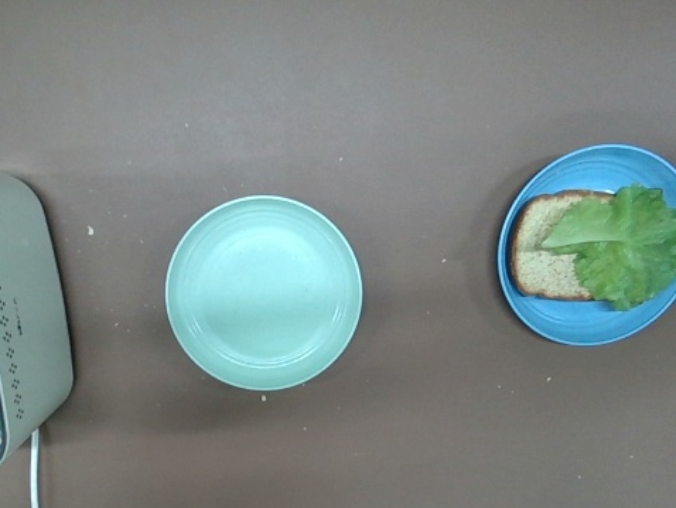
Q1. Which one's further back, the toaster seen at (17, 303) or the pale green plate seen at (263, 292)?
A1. The pale green plate.

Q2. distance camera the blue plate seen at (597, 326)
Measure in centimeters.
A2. ~57.1 cm.

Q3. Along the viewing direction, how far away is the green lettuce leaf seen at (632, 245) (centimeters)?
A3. ~53.4 cm.

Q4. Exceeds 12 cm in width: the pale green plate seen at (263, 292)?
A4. Yes.

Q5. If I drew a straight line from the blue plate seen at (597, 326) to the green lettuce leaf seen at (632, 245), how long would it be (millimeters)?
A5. ~88 mm.

